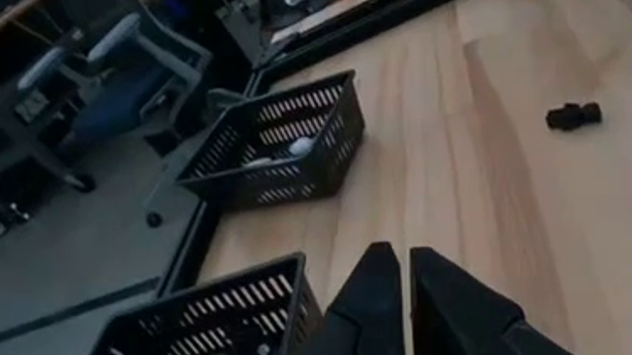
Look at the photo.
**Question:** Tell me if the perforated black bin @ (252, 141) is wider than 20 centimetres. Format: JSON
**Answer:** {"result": false}

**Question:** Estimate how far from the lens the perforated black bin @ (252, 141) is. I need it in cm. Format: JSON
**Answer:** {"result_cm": 55.0}

